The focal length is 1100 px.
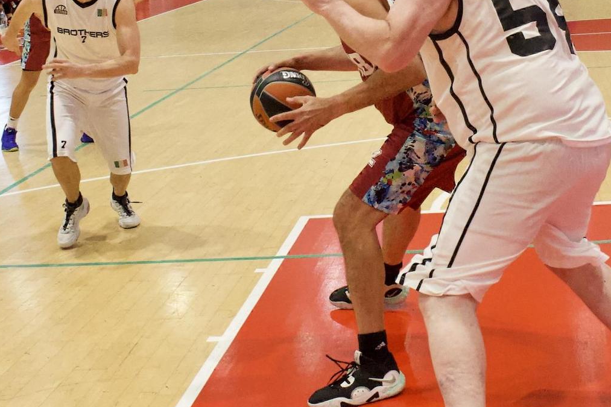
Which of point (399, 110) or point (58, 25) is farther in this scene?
point (58, 25)

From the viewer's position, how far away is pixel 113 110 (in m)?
6.34

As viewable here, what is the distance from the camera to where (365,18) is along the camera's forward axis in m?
3.15

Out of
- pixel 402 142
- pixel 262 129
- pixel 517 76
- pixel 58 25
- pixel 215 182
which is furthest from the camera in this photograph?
pixel 262 129

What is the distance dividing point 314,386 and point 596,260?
3.82ft

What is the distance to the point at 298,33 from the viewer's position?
15.5 m

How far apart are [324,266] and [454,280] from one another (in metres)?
2.26

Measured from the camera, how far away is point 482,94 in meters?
3.24

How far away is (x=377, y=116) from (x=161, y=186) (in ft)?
8.37

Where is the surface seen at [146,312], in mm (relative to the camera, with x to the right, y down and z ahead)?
(-729, 498, 5069)

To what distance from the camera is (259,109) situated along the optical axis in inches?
173

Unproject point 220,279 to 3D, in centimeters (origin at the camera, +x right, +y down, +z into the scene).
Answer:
(-42, 37, 546)

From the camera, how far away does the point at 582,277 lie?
11.9 ft

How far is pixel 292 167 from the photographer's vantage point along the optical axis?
25.4 feet

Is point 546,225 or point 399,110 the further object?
point 399,110

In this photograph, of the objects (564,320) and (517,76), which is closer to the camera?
(517,76)

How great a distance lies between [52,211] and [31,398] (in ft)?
9.53

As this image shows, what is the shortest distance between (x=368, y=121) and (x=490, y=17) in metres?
6.00

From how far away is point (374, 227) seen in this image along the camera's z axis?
164 inches

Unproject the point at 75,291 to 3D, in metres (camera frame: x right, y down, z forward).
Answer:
(-1.13, 0.43, 5.42)

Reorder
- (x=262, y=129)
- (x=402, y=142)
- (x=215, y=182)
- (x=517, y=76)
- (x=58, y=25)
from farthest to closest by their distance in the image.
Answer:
1. (x=262, y=129)
2. (x=215, y=182)
3. (x=58, y=25)
4. (x=402, y=142)
5. (x=517, y=76)

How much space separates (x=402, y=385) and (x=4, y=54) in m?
12.7

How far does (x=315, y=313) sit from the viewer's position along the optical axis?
4.89m
